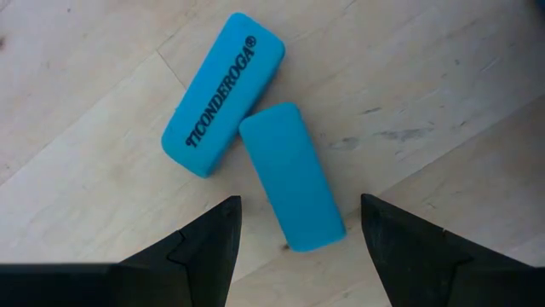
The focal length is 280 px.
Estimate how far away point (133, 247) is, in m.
0.11
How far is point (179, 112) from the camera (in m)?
0.09
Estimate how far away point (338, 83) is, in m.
0.10
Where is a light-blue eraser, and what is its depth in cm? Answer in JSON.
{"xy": [235, 73], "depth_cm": 8.7}
